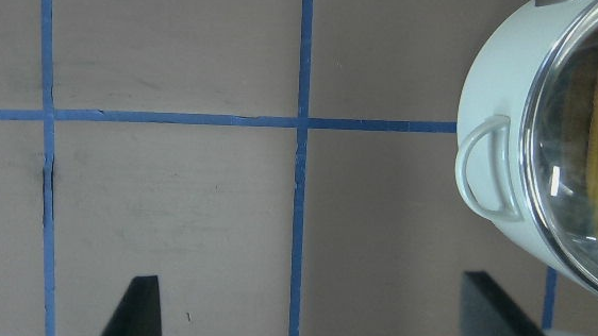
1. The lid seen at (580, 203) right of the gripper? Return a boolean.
True
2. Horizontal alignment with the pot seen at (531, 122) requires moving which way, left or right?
Right.
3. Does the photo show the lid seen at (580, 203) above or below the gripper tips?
Above.
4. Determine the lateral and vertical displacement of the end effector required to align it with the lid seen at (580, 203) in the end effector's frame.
Right: 23.7 centimeters / down: 4.2 centimeters.
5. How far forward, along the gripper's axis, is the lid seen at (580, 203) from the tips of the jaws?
22.8 centimeters.
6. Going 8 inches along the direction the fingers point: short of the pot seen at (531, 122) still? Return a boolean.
False
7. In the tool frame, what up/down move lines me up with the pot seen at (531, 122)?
Up: 3.2 centimeters.
